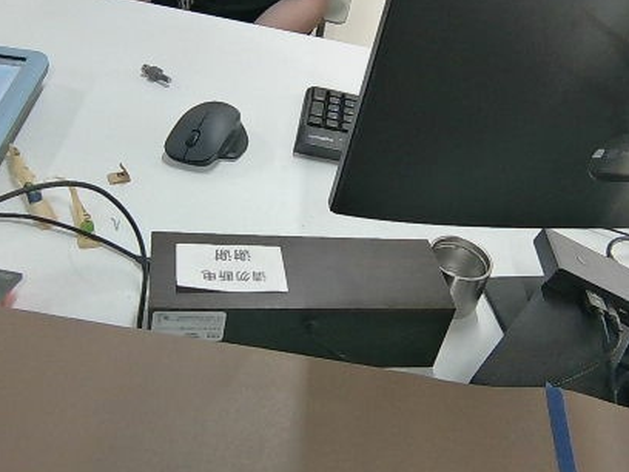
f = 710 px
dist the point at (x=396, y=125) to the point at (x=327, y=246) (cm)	15.6
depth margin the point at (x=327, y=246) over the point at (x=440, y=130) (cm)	12.5
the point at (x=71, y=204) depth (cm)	65.5
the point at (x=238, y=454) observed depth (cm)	37.8
